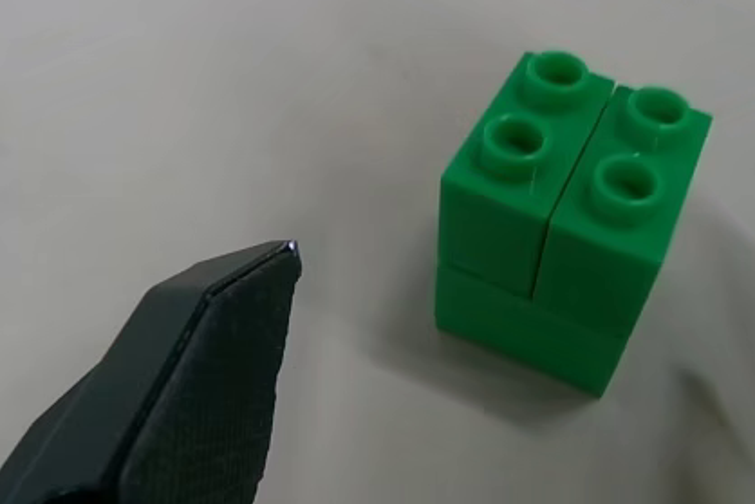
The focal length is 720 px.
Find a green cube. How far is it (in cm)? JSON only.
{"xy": [503, 186], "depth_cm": 9.6}
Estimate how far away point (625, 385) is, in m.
0.116
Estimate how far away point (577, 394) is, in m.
0.115
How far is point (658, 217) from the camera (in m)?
0.095
